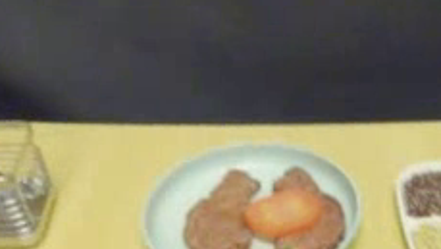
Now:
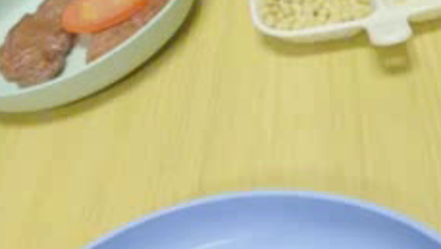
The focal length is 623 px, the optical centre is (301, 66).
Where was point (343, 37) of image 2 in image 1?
out of view
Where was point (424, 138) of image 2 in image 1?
out of view
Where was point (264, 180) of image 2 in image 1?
out of view
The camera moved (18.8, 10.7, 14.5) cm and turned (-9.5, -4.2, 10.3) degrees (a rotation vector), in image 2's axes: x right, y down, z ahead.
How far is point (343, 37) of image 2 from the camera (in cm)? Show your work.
Match in image 1: out of view, so can't triangulate
Depth ≈ 37.7 cm
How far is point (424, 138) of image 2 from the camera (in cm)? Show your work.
Match in image 1: out of view, so can't triangulate
Depth ≈ 29.5 cm
